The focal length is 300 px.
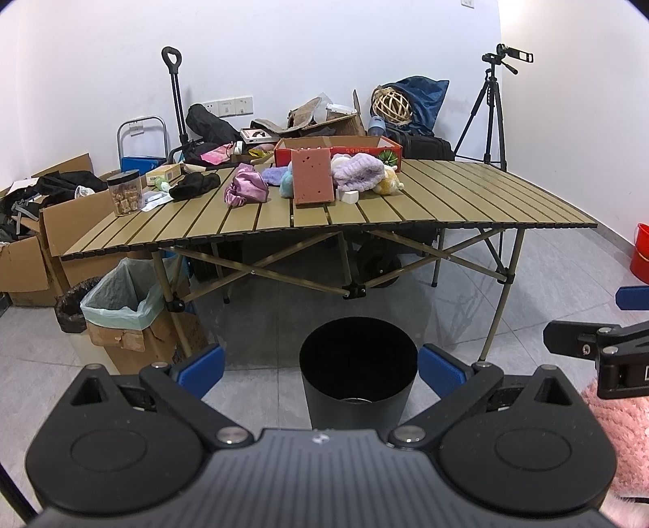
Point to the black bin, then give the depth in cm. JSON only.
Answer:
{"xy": [358, 365], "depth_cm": 66.6}

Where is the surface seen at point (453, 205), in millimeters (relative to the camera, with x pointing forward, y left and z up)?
(552, -259, 130)

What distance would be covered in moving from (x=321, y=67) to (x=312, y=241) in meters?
1.160

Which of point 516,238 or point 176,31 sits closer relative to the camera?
point 516,238

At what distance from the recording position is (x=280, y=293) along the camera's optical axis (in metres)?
1.177

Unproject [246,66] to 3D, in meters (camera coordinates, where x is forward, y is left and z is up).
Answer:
(1.203, 0.375, 1.005)

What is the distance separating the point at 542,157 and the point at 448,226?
2500 mm

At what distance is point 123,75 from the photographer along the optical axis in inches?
42.92

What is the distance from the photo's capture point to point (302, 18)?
109.9cm

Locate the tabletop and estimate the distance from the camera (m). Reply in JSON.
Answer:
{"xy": [446, 199], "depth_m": 0.585}

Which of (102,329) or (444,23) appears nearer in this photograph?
(102,329)

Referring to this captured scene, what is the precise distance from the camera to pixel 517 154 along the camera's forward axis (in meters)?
2.324

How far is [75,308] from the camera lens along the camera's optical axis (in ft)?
2.193

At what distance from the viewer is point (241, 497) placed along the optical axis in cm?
4.0

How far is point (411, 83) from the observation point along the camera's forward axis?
1.198m

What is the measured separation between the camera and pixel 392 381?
0.622 m

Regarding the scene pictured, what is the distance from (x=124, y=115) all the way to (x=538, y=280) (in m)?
2.269

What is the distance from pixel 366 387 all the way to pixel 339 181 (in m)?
0.473

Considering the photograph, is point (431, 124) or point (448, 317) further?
point (431, 124)
